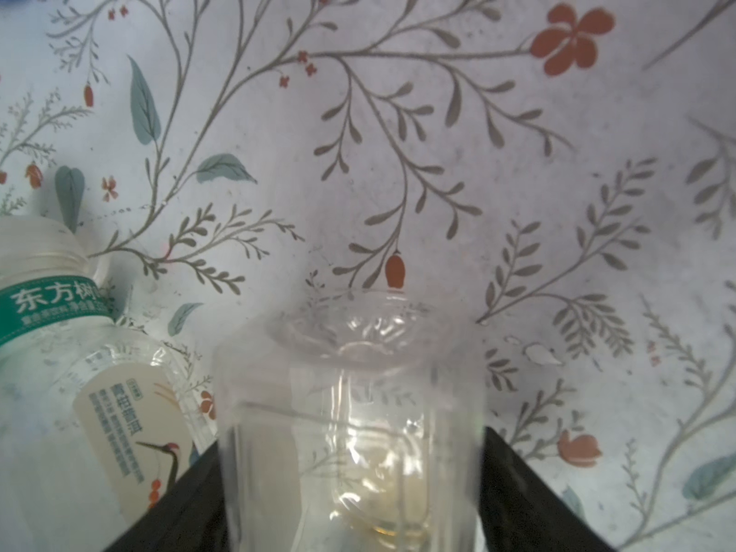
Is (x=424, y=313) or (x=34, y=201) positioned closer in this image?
(x=424, y=313)

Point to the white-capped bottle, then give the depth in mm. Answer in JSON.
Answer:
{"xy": [42, 359], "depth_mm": 105}

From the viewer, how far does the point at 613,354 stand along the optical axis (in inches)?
3.82

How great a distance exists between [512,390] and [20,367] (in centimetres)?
16.9

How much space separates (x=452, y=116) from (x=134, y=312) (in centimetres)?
15.9

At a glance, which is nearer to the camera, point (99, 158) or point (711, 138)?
point (711, 138)

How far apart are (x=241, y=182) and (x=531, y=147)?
0.10 m

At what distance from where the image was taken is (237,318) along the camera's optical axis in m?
0.13

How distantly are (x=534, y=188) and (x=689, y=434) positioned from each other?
3.27 inches

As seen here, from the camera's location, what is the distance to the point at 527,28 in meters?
0.09

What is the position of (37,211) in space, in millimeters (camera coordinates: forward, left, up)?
(152, 168, 31)

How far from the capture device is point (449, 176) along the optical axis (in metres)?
0.10

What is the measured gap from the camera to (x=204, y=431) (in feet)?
0.44

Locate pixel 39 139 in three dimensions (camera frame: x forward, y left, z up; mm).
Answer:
(144, 159, 62)

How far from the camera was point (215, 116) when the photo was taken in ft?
0.39

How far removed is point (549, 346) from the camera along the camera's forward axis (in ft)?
0.33

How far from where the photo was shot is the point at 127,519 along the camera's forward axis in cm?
9.7

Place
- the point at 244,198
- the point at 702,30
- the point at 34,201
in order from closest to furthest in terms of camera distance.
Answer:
the point at 702,30 → the point at 244,198 → the point at 34,201
